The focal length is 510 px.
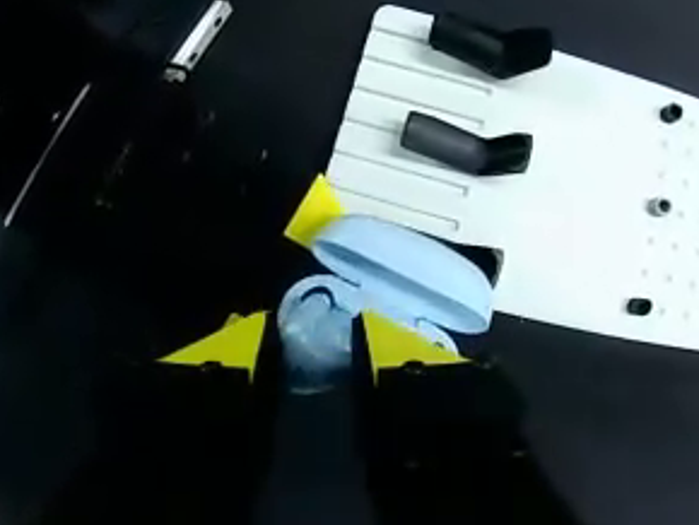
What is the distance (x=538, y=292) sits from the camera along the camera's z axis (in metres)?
0.275

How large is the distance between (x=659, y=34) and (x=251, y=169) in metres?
0.284

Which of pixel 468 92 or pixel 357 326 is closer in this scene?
pixel 357 326

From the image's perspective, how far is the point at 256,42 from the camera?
11.41 inches

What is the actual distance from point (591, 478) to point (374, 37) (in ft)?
1.011

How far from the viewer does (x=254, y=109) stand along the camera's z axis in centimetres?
28.9

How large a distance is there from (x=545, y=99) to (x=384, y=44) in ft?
0.336

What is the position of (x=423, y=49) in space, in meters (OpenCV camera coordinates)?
(0.044, -0.123, 0.278)

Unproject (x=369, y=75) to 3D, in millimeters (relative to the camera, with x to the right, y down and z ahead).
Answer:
(12, -107, 279)

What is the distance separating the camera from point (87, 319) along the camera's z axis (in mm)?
296

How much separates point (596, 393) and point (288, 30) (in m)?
0.294

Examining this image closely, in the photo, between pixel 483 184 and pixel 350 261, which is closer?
pixel 350 261

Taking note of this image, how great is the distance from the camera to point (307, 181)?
287 millimetres

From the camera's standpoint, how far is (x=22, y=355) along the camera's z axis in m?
0.300

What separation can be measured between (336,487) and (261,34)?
0.281 metres

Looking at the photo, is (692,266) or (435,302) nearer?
(435,302)

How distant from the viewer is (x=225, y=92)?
0.290 metres

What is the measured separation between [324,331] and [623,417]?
0.245 meters

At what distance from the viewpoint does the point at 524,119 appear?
0.275 metres

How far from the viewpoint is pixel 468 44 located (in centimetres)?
25.3

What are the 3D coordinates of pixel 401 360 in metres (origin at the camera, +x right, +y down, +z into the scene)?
(0.011, 0.021, 0.105)
